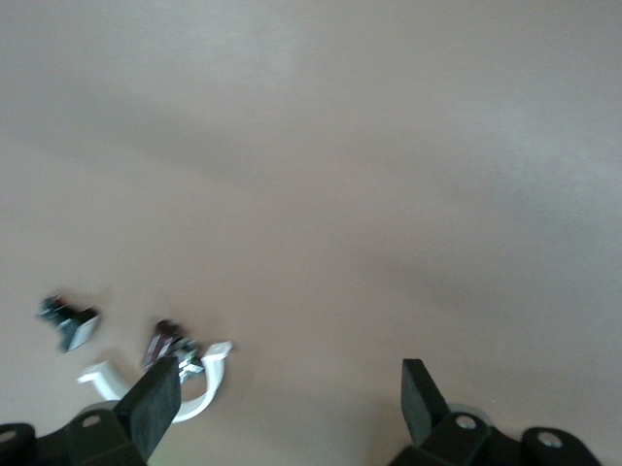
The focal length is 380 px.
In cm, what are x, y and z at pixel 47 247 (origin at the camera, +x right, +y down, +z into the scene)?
(-30.6, 1.1, 42.8)

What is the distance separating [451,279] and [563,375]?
183mm

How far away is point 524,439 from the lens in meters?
0.097

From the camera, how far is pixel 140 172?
38.7 centimetres

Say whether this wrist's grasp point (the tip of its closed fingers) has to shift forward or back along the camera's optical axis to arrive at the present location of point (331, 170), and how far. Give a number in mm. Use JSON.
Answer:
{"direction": "forward", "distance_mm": 204}

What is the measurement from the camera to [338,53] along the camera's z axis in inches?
13.03

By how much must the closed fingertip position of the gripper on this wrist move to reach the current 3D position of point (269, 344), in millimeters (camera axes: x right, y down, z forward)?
(-43, 65, 284)

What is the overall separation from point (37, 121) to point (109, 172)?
83 mm

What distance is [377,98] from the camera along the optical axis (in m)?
0.341

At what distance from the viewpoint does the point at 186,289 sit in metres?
0.432

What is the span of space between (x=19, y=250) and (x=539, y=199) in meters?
0.567

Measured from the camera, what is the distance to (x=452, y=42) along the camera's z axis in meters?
0.320

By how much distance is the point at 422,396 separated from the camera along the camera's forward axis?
0.390ft

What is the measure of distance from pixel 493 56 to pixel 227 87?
236 millimetres

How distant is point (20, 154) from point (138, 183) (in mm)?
128

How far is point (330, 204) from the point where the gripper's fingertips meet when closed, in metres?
0.238

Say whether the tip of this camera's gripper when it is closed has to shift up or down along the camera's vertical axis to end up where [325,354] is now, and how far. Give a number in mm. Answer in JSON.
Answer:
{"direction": "down", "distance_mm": 78}

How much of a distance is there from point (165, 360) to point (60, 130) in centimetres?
34.4

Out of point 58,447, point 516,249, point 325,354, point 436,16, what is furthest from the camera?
point 325,354

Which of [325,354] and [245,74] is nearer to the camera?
[245,74]

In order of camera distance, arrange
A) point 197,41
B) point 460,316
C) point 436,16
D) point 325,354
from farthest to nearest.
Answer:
point 325,354
point 460,316
point 197,41
point 436,16

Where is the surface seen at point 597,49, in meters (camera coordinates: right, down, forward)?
(0.236, -0.156, 0.312)

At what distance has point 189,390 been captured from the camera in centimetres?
48.5

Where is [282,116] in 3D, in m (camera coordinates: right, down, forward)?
(-0.030, -0.113, 0.355)

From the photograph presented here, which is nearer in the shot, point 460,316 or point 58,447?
point 58,447

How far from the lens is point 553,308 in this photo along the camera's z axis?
40.0 centimetres

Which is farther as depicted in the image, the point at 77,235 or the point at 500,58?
the point at 77,235
